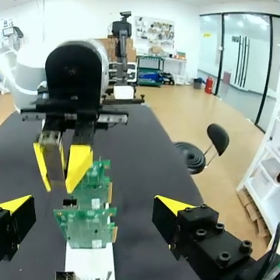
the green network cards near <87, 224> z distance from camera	0.16 m.
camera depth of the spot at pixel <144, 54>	3.93 m.
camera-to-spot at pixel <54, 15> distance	2.78 m.
